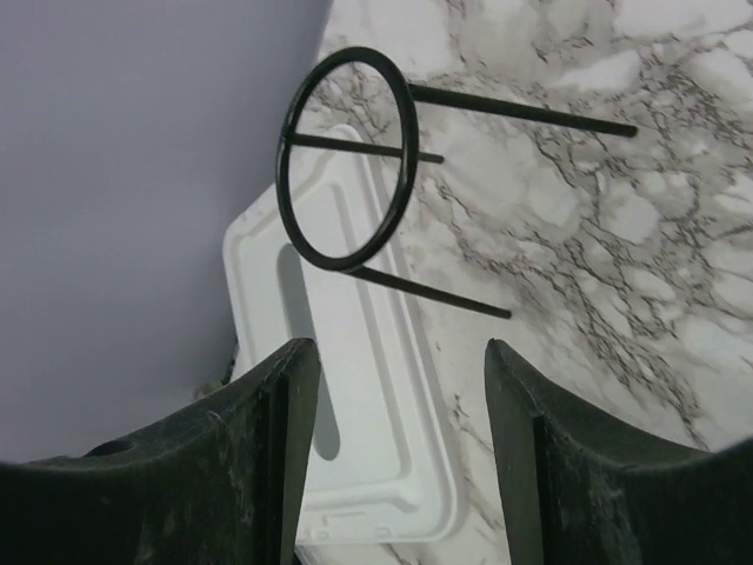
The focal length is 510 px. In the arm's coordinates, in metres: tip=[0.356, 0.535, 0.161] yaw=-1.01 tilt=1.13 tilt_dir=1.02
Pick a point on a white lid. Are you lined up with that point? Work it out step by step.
White lid: pixel (382, 499)
Going straight down, the gripper lands at: (604, 337)
Offset right in the image ≈ -0.154 m
Offset up in the image ≈ -0.109 m
Image right, in the arm's axes = (cos(yaw), sin(yaw)) = (cos(-1.01), sin(-1.01)) = (0.532, -0.847)
Image up, in the arm's axes = (-sin(yaw), cos(yaw)) = (0.847, 0.532)
Move = offset right * image right + offset up * image up = -0.154 * (0.532, -0.847) + (-0.109) * (0.847, 0.532) = (-0.174, 0.072) m
New position = tip + move = (0.356, 0.535) + (-0.174, 0.072) = (0.182, 0.607) m
Length of the move = sqrt((-0.174)^2 + 0.072^2) = 0.188 m
Lined up (within 0.02 m)? 0.188 >= 0.02, so no
